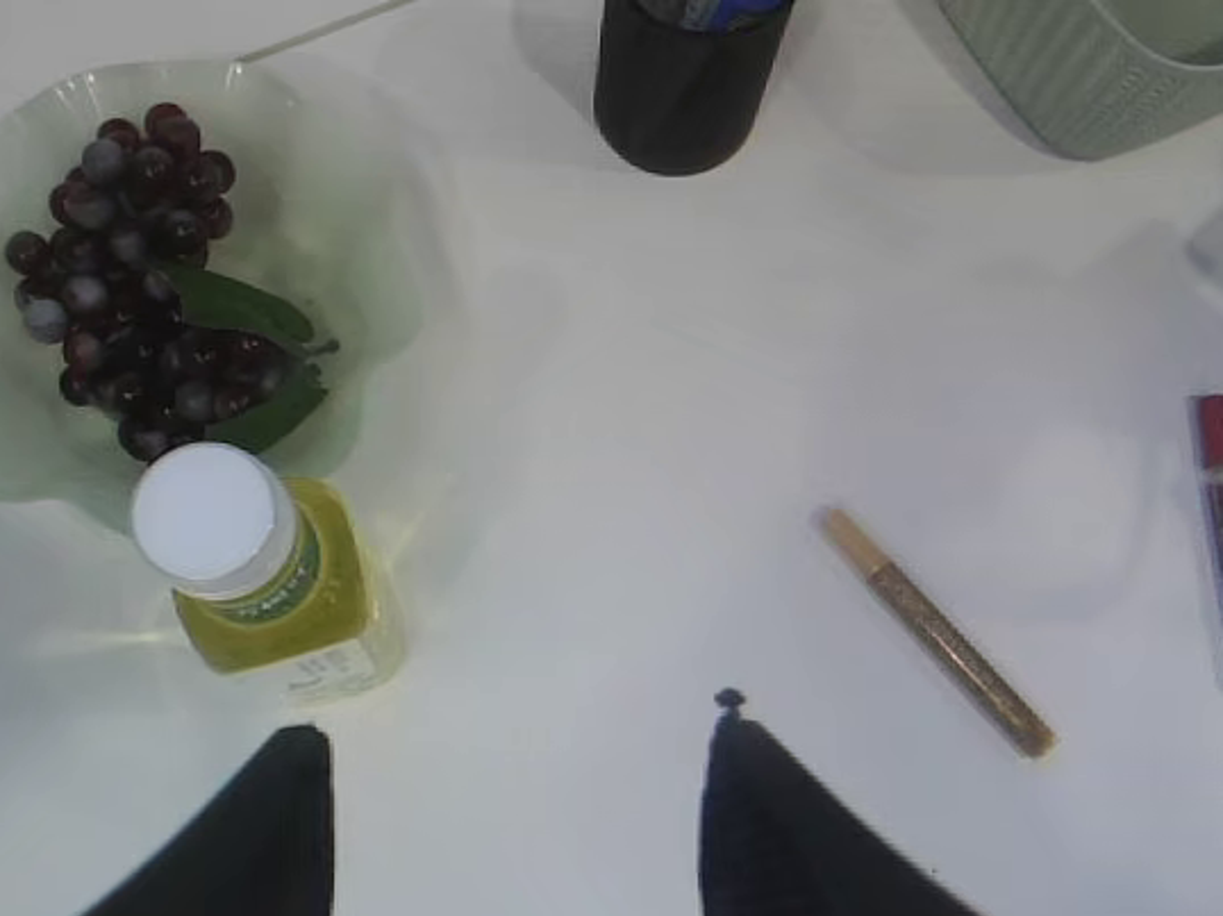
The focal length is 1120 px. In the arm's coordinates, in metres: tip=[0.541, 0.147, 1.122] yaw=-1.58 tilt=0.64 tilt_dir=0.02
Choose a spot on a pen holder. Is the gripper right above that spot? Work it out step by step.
Pen holder: pixel (683, 78)
Going straight down, the gripper lands at: (517, 811)
Error right in the image: about 0.067 m
Error up in the image: about 0.303 m
Image right, in the arm's axes = (cos(yaw), sin(yaw)) = (cos(-1.58), sin(-1.58)) = (-0.009, -1.000)
Image up, in the arm's axes = (-sin(yaw), cos(yaw)) = (1.000, -0.009)
Move = error right * image right + error up * image up = 0.067 * (-0.009, -1.000) + 0.303 * (1.000, -0.009) = (0.302, -0.070) m
New position = tip + move = (0.541, 0.147) + (0.302, -0.070) = (0.843, 0.077) m
Distance to move = sqrt(0.302^2 + (-0.070)^2) = 0.310 m
Lined up (within 0.02 m)? 0.310 >= 0.02, so no
